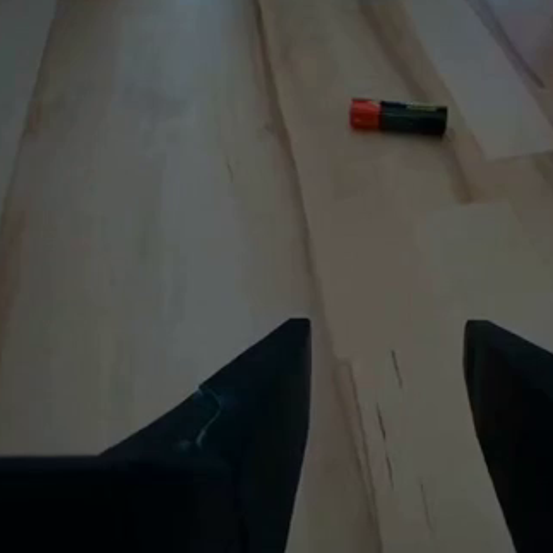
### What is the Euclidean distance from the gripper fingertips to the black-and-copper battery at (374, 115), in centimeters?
19.0

